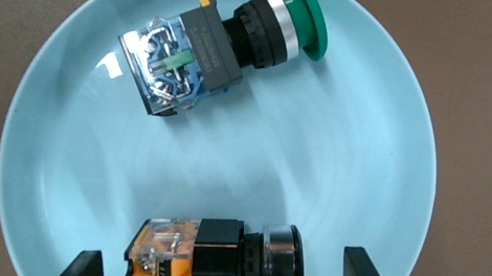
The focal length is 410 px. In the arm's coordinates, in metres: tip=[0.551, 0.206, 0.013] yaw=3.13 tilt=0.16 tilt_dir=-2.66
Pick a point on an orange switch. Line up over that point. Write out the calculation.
Orange switch: at (211, 275)
Where the gripper would land: (225, 257)
Gap right in the image ≈ -0.006 m
Gap up in the image ≈ -0.002 m
Image right, in the arm's axes = (cos(yaw), sin(yaw)) = (cos(3.13), sin(3.13)) = (-1.000, 0.012)
Image up, in the arm's axes = (-sin(yaw), cos(yaw)) = (-0.012, -1.000)
Move = gap right × image right + gap up × image up = -0.006 × (-1.000, 0.012) + (-0.002) × (-0.012, -1.000) = (0.006, 0.002) m
Goal = tip + move = (0.551, 0.206) + (0.006, 0.002) = (0.557, 0.208) m
Length of the move = √(0.006² + 0.002²) = 0.006 m
Lined up already (within 0.02 m)? 0.006 < 0.02, so yes
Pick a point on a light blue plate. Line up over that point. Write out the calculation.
Light blue plate: at (353, 152)
Where the gripper would land: (225, 257)
Gap right in the image ≈ 0.065 m
Gap up in the image ≈ 0.037 m
Image right, in the arm's axes = (cos(yaw), sin(yaw)) = (cos(3.13), sin(3.13)) = (-1.000, 0.012)
Image up, in the arm's axes = (-sin(yaw), cos(yaw)) = (-0.012, -1.000)
Move = gap right × image right + gap up × image up = 0.065 × (-1.000, 0.012) + 0.037 × (-0.012, -1.000) = (-0.065, -0.036) m
Goal = tip + move = (0.551, 0.206) + (-0.065, -0.036) = (0.486, 0.170) m
Length of the move = √((-0.065)² + (-0.036)²) = 0.074 m
Lined up already (within 0.02 m)? 0.074 ≥ 0.02, so no
